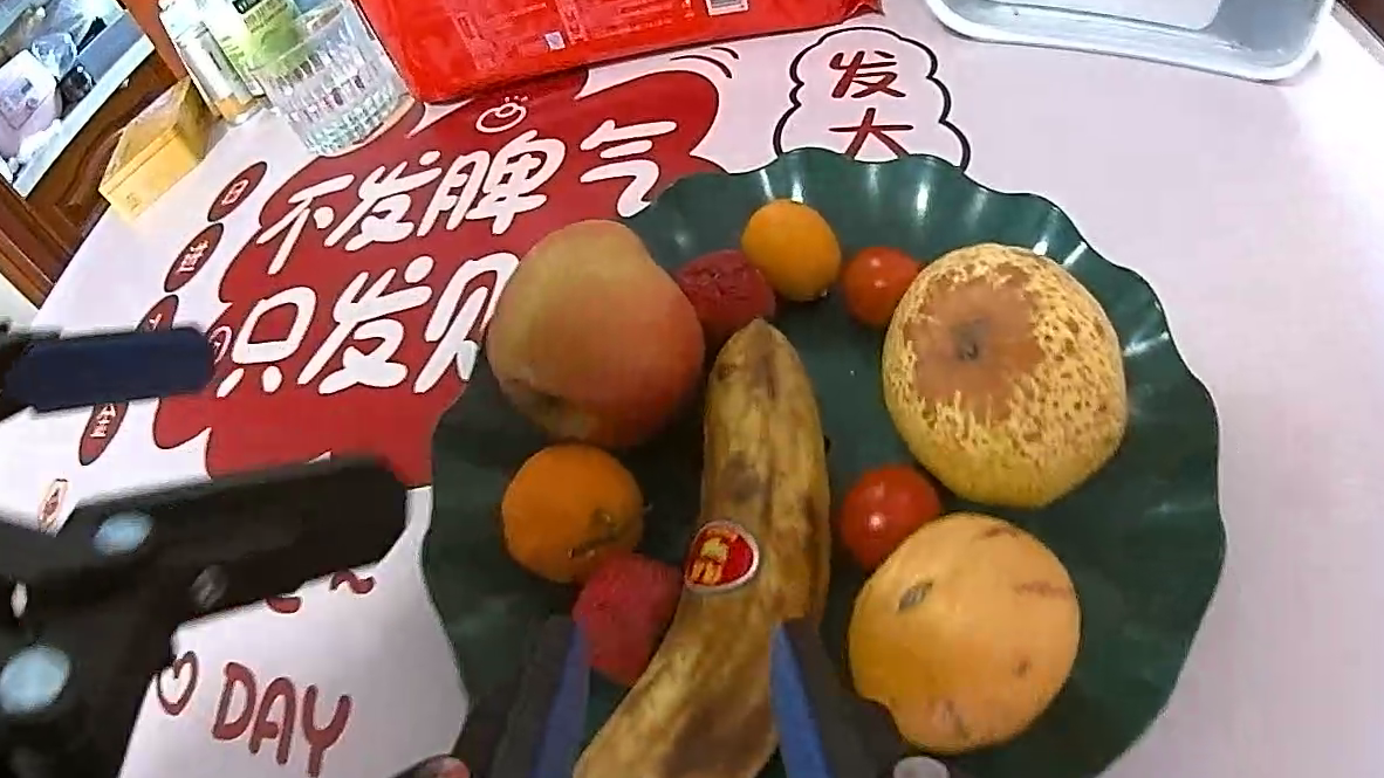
The dark green scalloped plate located at column 1144, row 538 has a depth from the camera of 160 mm.
When the big peach-coloured apple located at column 594, row 348 and the rough yellow pear located at column 1009, row 374 are compared by distance to the camera, the closer is the rough yellow pear.
To fit around the big peach-coloured apple located at column 594, row 348, the fingers should spread 57 mm.
The estimated depth of the spotted banana located at column 746, row 538 from the camera is 169 mm.
